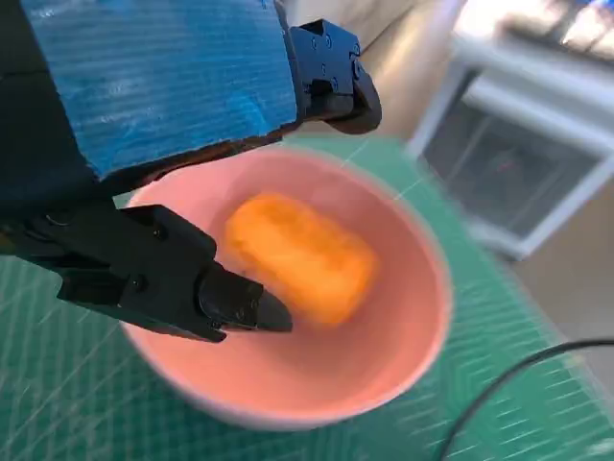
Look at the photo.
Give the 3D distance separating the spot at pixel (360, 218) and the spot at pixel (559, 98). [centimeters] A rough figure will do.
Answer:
Approx. 83 centimeters.
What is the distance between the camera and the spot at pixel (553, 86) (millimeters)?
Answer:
Approx. 835 millimeters.
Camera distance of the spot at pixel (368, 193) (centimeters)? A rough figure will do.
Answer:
Approx. 27 centimeters.
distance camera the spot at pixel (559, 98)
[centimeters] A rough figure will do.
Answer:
Approx. 84 centimeters.
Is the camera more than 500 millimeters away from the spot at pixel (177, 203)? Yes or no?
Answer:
No.
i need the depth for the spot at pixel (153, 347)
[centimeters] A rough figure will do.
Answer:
Approx. 17 centimeters.
